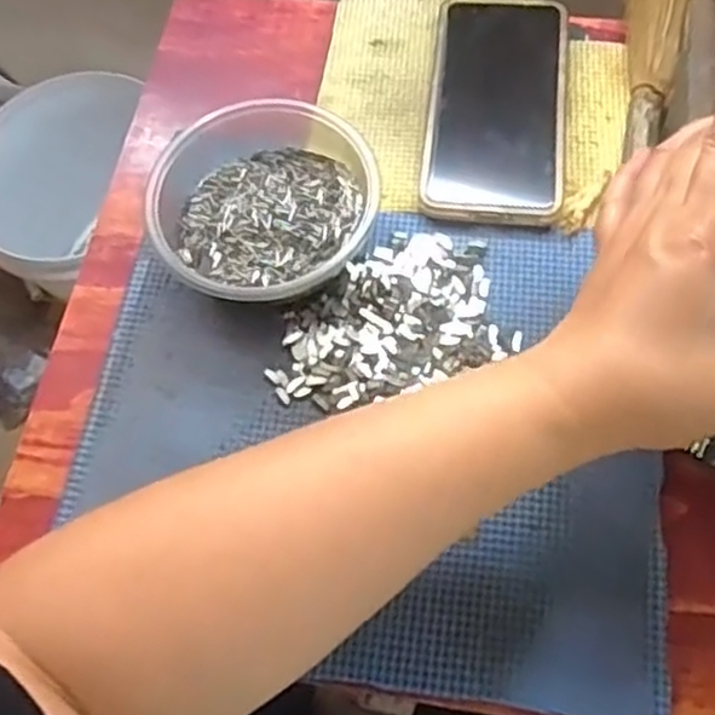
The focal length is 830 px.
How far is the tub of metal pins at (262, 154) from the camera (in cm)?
42.8
